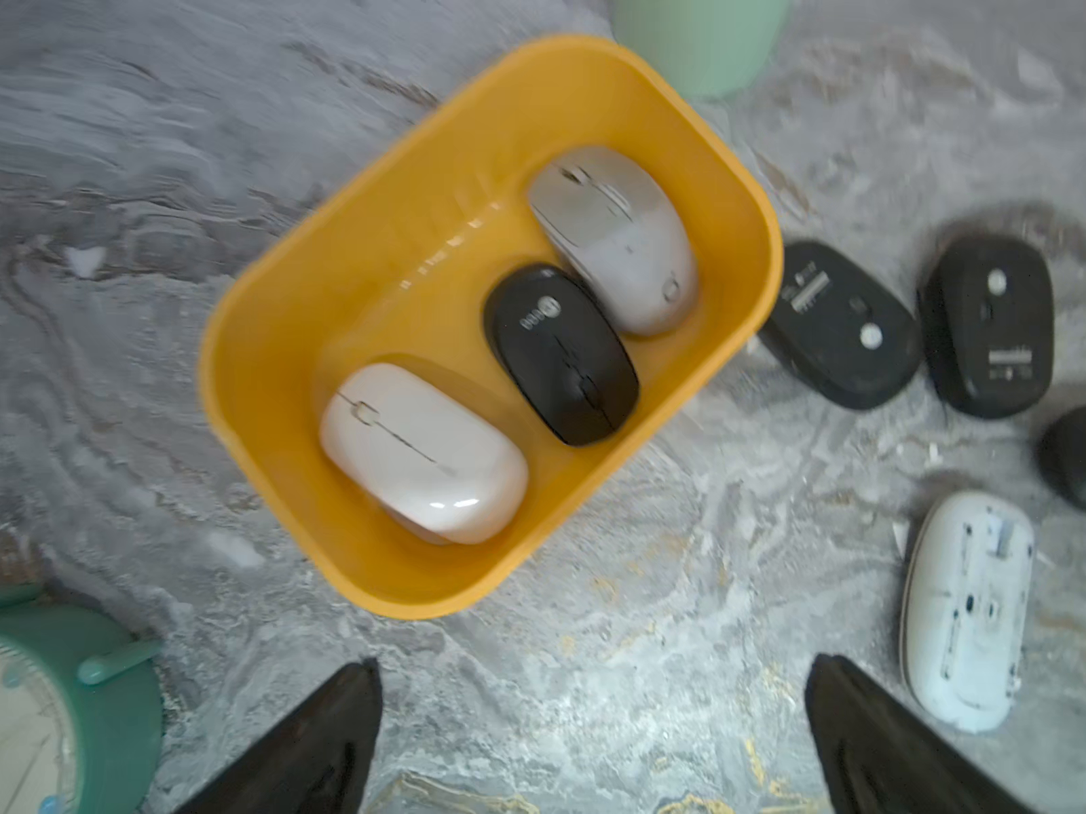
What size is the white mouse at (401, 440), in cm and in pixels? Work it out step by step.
Physical span: about 10.8 cm
Endpoints: (334, 396), (512, 515)
Apparent span = sqrt((512 - 334)^2 + (515 - 396)^2) = 214 px
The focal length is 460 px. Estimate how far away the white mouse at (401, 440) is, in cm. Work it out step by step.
Distance = focal length * physical span / apparent span = 460 * 10.8 / 214 = 23.2 cm
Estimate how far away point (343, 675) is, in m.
0.085
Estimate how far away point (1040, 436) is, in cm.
26.6
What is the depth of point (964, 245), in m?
0.251
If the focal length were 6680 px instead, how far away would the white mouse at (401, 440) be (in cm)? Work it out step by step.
Distance = focal length * physical span / apparent span = 6680 * 10.8 / 214 = 337.1 cm
